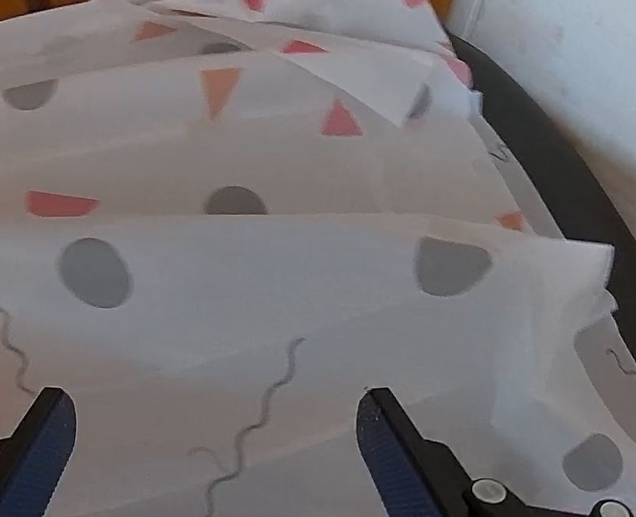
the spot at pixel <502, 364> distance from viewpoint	18.2 centimetres
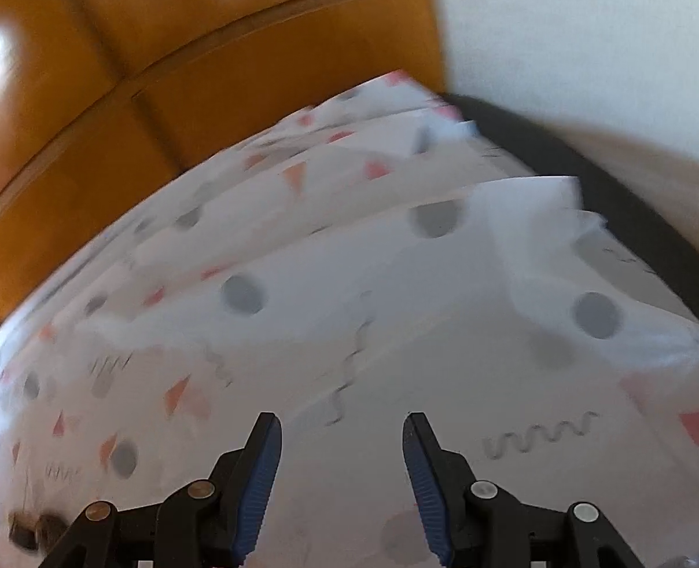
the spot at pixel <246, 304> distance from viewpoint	23.6 centimetres
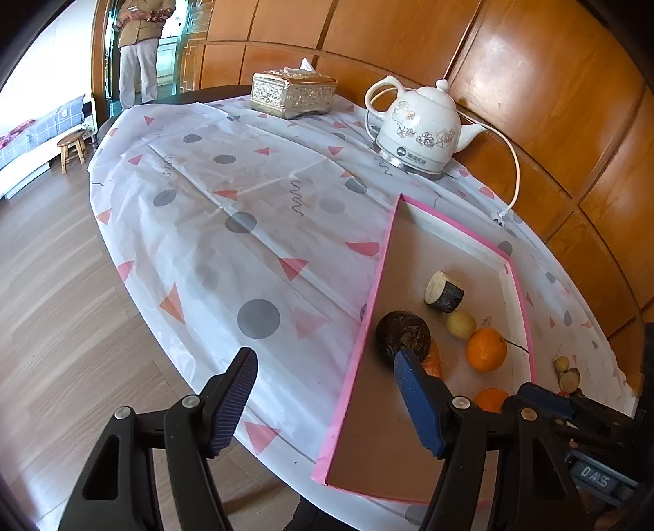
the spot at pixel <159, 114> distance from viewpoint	33.6 centimetres
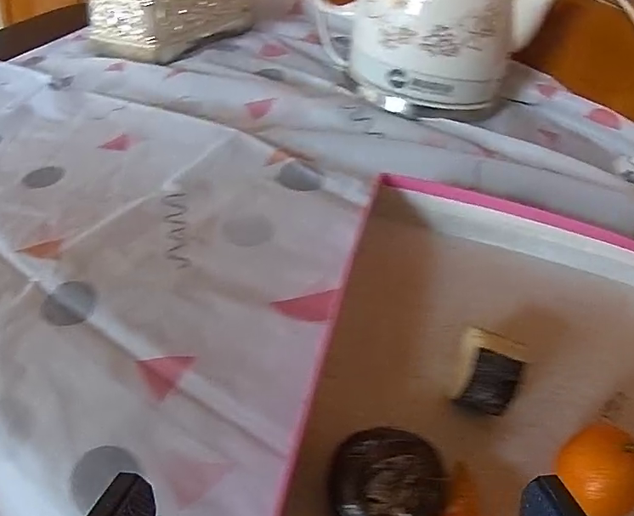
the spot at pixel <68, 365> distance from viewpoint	21.3 centimetres
